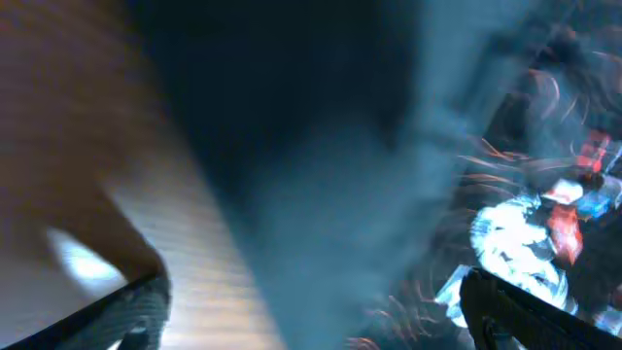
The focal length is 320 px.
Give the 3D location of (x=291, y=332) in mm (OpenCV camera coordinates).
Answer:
(-10, 69, 138)

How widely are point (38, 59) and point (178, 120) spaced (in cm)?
3.0

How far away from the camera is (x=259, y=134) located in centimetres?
9.9

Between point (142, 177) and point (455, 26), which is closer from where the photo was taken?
point (142, 177)

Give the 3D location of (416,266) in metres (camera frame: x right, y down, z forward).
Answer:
(0.058, 0.052, 0.178)

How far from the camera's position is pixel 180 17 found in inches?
3.03

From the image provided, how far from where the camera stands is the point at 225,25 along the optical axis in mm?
83

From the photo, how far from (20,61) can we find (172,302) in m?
0.075

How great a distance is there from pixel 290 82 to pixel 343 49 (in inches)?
0.91

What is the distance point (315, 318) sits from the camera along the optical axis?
0.473 ft

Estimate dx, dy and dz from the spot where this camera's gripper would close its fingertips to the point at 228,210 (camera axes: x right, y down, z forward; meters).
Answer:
(-0.026, -0.023, 0.006)

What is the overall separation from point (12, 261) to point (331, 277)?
10.7 centimetres

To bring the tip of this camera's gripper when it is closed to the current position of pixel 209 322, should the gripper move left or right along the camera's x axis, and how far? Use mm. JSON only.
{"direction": "left", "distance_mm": 36}

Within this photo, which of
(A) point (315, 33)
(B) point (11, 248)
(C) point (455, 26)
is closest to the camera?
(B) point (11, 248)

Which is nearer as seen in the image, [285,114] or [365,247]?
[285,114]

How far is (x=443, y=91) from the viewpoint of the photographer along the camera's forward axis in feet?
0.462

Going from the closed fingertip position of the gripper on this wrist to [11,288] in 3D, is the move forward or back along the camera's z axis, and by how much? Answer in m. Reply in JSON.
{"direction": "back", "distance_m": 0.020}

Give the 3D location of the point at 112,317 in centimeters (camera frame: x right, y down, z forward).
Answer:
(-4.6, 3.2, 7.1)

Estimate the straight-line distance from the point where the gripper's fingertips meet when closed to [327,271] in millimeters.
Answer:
44

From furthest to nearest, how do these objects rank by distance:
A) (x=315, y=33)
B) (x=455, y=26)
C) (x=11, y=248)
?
(x=455, y=26), (x=315, y=33), (x=11, y=248)

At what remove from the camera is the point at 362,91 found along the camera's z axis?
0.382ft

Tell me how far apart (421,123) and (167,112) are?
0.104 metres

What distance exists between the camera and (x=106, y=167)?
7.8 cm

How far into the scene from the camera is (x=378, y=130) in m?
0.128

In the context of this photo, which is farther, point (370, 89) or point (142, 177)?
point (370, 89)

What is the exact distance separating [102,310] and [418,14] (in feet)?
0.445

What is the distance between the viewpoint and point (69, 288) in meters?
0.082
